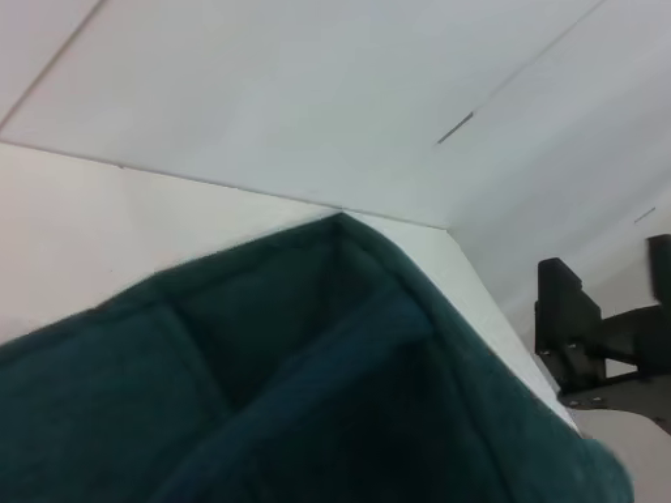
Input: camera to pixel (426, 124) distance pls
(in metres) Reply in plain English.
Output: Measured from the camera, pixel (426, 124) is 0.68 m away.
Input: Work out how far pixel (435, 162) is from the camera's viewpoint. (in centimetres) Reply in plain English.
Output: Measured from the camera, pixel (435, 162) is 75 cm away.
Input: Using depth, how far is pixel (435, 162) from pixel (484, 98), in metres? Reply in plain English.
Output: distance from pixel (435, 162) to pixel (484, 98) is roughly 0.09 m
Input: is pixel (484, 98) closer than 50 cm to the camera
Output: No
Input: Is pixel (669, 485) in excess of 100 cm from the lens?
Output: Yes
